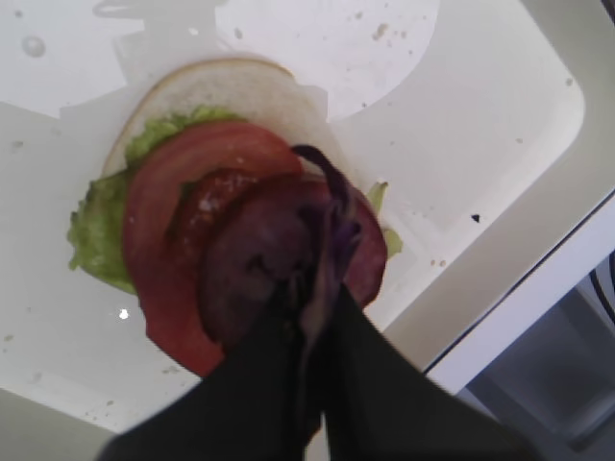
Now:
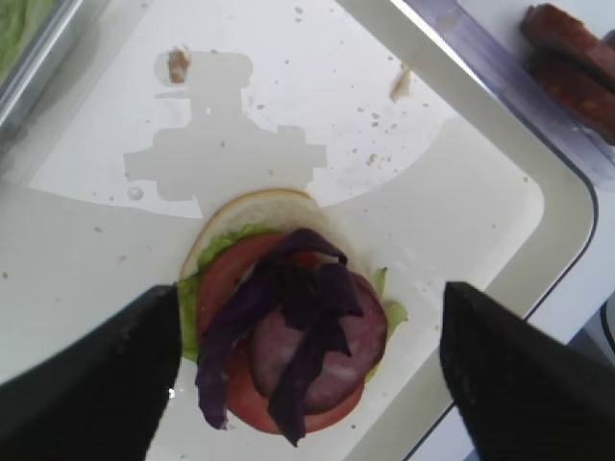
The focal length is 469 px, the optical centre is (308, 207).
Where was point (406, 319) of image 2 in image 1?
[400, 250]
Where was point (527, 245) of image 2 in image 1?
[554, 168]
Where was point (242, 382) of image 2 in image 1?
[186, 321]
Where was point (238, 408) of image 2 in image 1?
[180, 353]
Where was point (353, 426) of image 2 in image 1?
hidden
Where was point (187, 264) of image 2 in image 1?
[112, 157]
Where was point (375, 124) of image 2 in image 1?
out of view
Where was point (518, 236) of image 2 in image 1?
[545, 156]
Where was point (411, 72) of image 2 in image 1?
out of view
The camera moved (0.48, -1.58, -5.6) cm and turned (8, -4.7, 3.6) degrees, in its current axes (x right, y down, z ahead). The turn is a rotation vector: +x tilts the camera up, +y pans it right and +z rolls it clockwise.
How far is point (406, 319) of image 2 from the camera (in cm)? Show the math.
In image 1: (400, 250)
Lens distortion: small
Without the rotation = (400, 250) rotated by (-8, 4.7, -3.6) degrees = (448, 311)
Parallax in x = 448 - 406 = 42 px
Pixels from centre = 448 - 308 = 140 px
Depth = (focal length · move right - pixels from centre · move ahead) / parallax = (469 · 0.48 - 140 · (-5.6)) / 42 = (225.12 - (-784)) / 42 = 1009.12 / 42 = 24.0 cm
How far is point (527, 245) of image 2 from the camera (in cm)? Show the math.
In image 1: (554, 168)
Lens distortion: small
Without the rotation = (554, 168) rotated by (-8, 4.7, -3.6) degrees = (603, 216)
Parallax in x = 603 - 527 = 76 px
Pixels from centre = 603 - 308 = 295 px
Depth = (focal length · move right - pixels from centre · move ahead) / parallax = (469 · 0.48 - 295 · (-5.6)) / 76 = (225.12 - (-1652)) / 76 = 1877.12 / 76 = 24.7 cm
